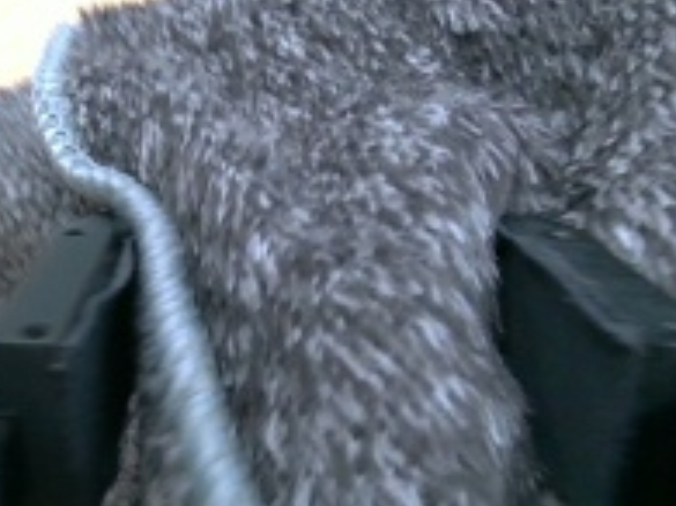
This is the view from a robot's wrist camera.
Along the camera's viewing axis, the spot at (310, 285) is 8.6 centimetres out.
The real-world distance between the spot at (344, 161) and the spot at (310, 285) is approximately 1.9 centimetres.
In the real scene, the spot at (390, 91) and the spot at (95, 275) are separated by 4.8 centimetres, point to point.
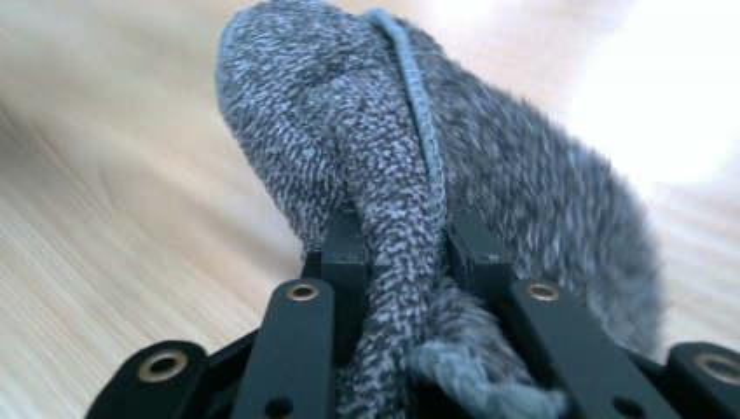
Along the camera's viewing axis, the spot at (493, 271) is 7.6 centimetres out.
The real-world distance between the spot at (493, 271) and the spot at (655, 35) is approximately 20.6 centimetres.
In the real scene, the spot at (630, 189) and the spot at (508, 360) are separated by 12.1 centimetres, point to point.
